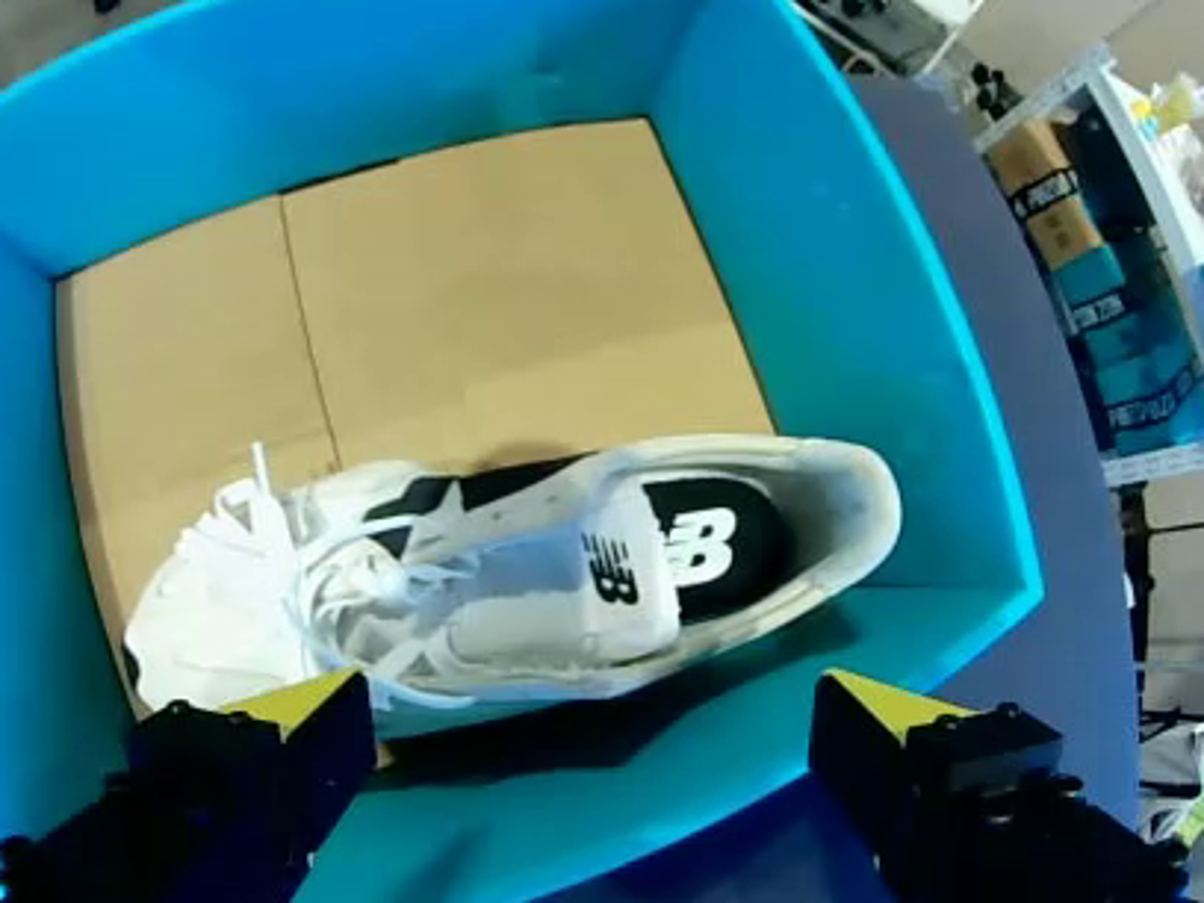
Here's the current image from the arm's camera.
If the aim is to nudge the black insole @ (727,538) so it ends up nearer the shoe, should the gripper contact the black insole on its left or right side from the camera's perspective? Right.
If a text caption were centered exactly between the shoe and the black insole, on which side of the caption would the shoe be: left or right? Left.
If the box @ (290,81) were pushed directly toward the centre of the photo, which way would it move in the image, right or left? Right.
